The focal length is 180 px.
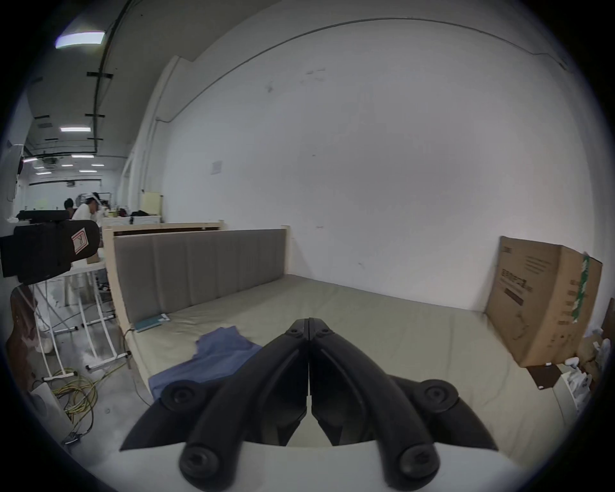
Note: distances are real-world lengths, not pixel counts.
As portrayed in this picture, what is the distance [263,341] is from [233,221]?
1429mm

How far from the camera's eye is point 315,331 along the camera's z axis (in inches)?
3.58

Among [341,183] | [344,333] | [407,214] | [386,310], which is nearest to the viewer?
[344,333]

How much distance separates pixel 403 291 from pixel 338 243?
1.782ft

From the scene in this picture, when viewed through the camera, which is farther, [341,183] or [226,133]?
[226,133]

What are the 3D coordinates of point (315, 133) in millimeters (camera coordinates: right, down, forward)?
(67, -876, 1232)

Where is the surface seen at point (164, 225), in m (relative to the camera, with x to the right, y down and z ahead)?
(-1.243, -0.179, 1.266)

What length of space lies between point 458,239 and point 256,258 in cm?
126.6

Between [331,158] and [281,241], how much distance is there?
70.2 centimetres

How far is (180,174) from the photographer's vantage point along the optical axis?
93.89 inches

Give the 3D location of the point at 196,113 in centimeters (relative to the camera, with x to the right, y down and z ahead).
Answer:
(-185.1, -223.3, 213.1)

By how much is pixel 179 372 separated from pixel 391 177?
4.501 ft

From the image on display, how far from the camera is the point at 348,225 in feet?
3.94

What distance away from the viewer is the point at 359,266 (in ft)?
3.89

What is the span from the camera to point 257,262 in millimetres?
1124

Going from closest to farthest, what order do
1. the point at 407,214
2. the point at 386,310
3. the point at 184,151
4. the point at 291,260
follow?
the point at 386,310
the point at 407,214
the point at 291,260
the point at 184,151

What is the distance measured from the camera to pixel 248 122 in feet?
5.13

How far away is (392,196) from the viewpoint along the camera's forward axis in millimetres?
1035

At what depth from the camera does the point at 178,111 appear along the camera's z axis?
254.1 cm

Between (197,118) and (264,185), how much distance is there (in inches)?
85.45

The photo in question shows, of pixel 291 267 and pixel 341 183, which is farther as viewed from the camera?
pixel 291 267

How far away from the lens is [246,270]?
3.415 ft

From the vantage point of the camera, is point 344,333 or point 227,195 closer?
point 344,333
